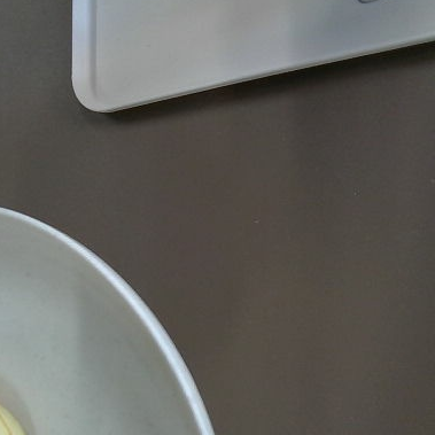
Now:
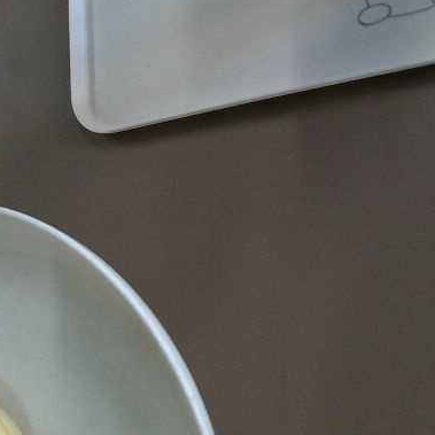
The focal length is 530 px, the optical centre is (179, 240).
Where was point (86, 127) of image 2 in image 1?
[85, 106]
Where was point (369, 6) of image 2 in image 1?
out of view
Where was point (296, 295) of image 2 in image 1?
[286, 276]
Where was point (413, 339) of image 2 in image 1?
[402, 322]
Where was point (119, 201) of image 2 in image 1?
[117, 180]
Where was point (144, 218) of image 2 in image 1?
[139, 197]
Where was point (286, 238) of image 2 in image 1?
[278, 218]
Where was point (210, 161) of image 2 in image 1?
[206, 140]
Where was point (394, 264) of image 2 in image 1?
[385, 246]
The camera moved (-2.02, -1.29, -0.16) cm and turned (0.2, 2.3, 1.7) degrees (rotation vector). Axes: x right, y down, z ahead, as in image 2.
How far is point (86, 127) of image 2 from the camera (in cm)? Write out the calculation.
In image 1: (85, 106)
Lens distortion: small
Without the rotation = (85, 106) rotated by (-0.2, -2.3, -1.7) degrees = (59, 110)
Parallax in x = 59 − 86 = -27 px
Pixels from centre = 59 − 179 = -120 px
Depth = (focal length × move right − pixels from centre × move ahead) ÷ parallax = (530 × (-2.02) − (-120) × (-0.16)) ÷ (-27) = (-1070.6 − 19.2) ÷ (-27) = -1089.8 ÷ (-27) = 40.4 cm
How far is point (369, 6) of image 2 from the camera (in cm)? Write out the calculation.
In image 1: out of view, so can't triangulate
Estimated depth ≈ 32.7 cm
